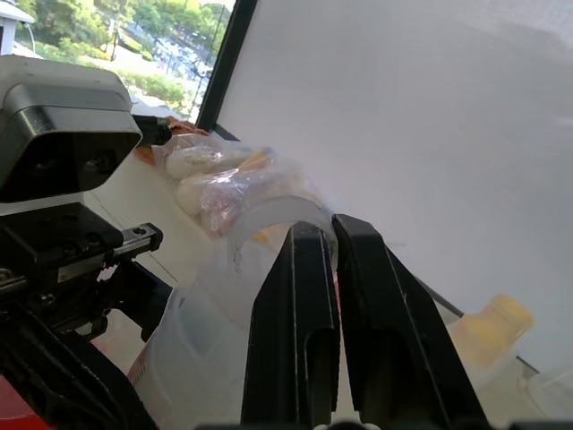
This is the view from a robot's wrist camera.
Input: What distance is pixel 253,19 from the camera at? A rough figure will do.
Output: It's 31 in away.
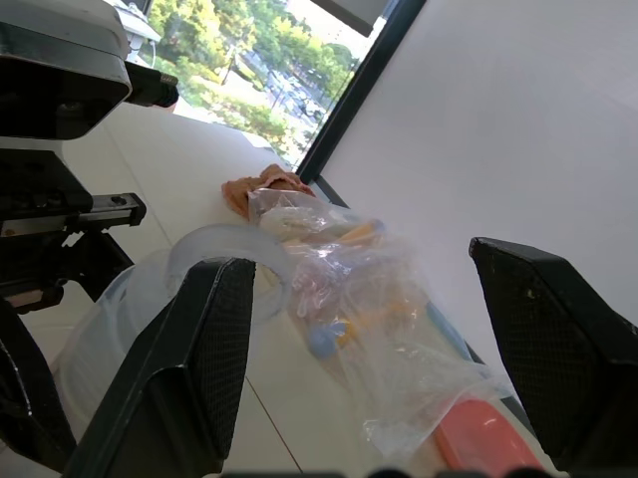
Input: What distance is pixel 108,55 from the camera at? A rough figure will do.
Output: It's 4 in away.
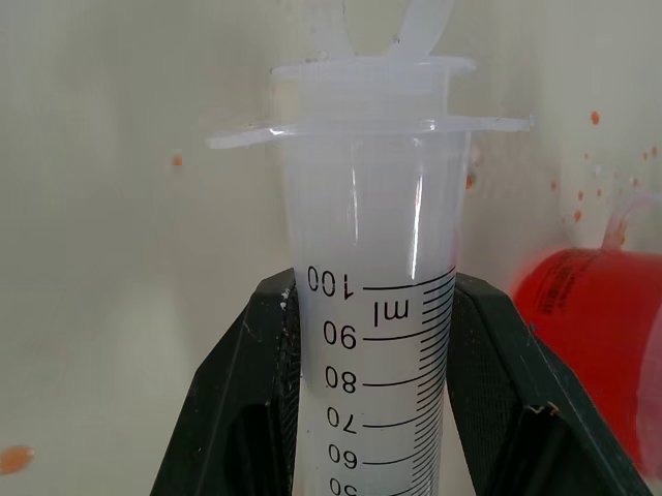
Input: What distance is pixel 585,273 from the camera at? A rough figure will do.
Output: It's 7 in away.
